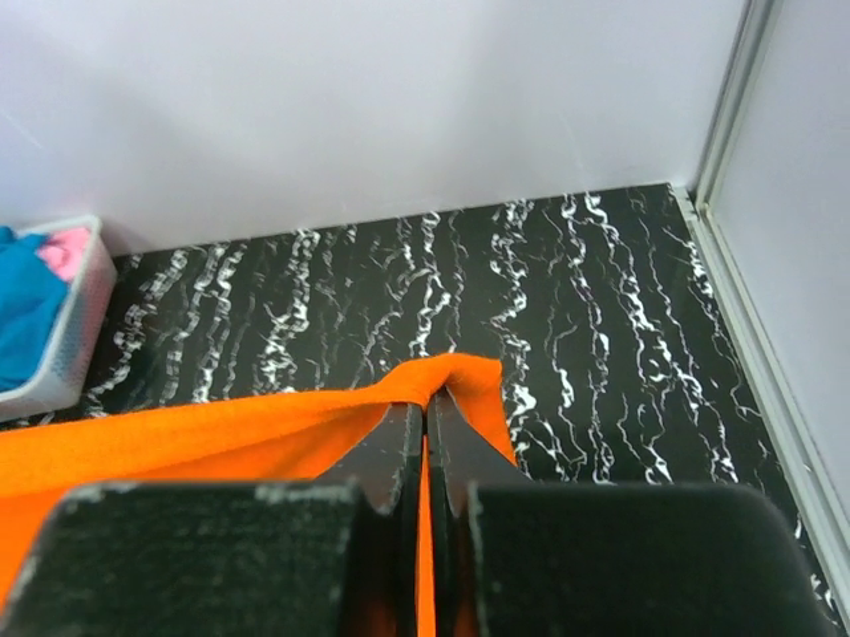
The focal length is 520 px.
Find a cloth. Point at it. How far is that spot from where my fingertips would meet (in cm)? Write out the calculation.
Where the fingertips would meet: at (424, 392), depth ≈ 14.9 cm
Cloth: at (63, 248), depth ≈ 81.6 cm
Forward = object depth − fingertip depth = 81.6 − 14.9 = 66.7 cm
Right of the fingertips ≈ -58.1 cm
Down from the fingertips ≈ -13.9 cm
Total distance = √(forward² + right² + down²) = √(66.7² + (-58.1)² + (-13.9)²) = 89.5 cm
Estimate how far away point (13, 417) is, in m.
0.74
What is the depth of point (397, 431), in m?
0.10
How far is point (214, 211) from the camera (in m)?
0.86
